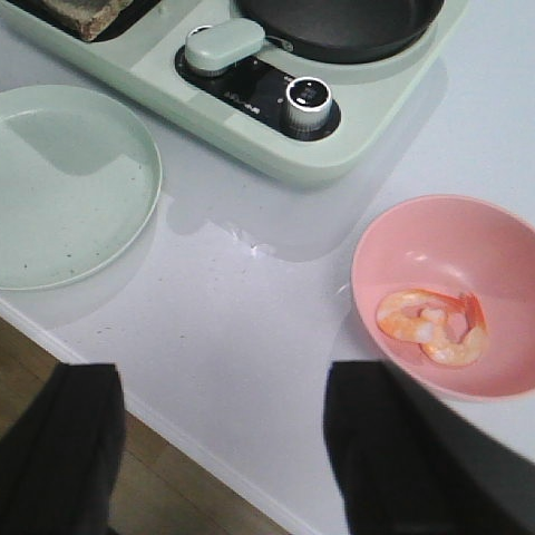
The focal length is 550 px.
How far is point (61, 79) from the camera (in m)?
0.486
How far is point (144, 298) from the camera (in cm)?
38.7
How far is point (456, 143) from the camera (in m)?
0.459
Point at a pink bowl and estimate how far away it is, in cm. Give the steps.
Position in the image: (446, 244)
Edges: (461, 196), (461, 397)
Size in the image = 397 - 196 = 201 px
Actual size ≈ 12.8 cm
Depth = focal length * actual size / size in the image = 550 * 12.8 / 201 = 35.0 cm
